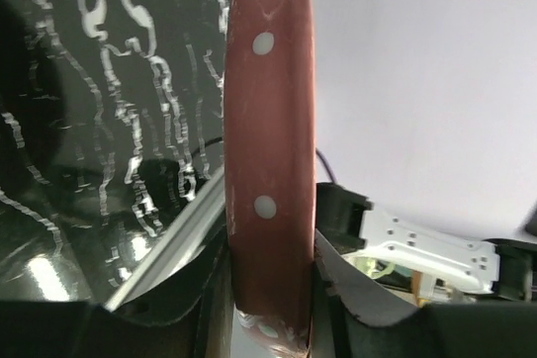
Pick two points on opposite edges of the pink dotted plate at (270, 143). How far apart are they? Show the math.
Physical size ≈ 2.5 cm
Edge pixels: (224, 154), (314, 154)
Size in the image = 314 - 224 = 90 px
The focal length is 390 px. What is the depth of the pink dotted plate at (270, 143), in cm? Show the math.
Distance = focal length · physical size / size in the image = 390 · 2.5 / 90 = 10.8 cm
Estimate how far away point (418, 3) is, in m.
0.576
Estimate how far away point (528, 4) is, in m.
0.532
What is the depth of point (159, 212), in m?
0.330
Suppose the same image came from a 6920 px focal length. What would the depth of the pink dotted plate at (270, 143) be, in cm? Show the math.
Distance = focal length · physical size / size in the image = 6920 · 2.5 / 90 = 192.2 cm
